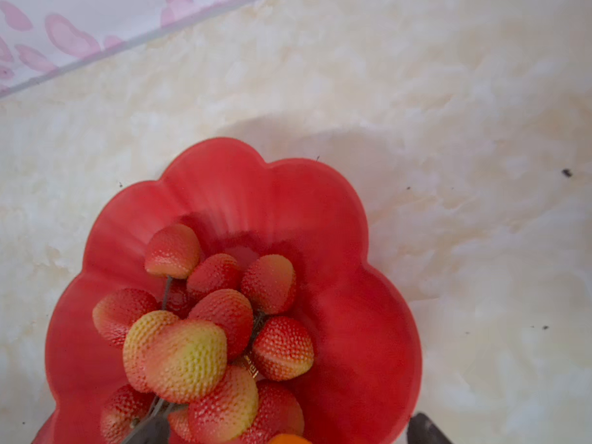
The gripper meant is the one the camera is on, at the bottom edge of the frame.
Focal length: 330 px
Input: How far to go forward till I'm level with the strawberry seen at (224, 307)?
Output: Estimated 3.5 inches.
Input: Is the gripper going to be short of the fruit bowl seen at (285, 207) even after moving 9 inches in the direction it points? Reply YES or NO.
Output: NO
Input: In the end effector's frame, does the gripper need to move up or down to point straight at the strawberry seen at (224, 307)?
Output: It's down.
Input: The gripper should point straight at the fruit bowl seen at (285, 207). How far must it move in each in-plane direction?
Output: Translate 0.1 inches right and 0.4 inches up.
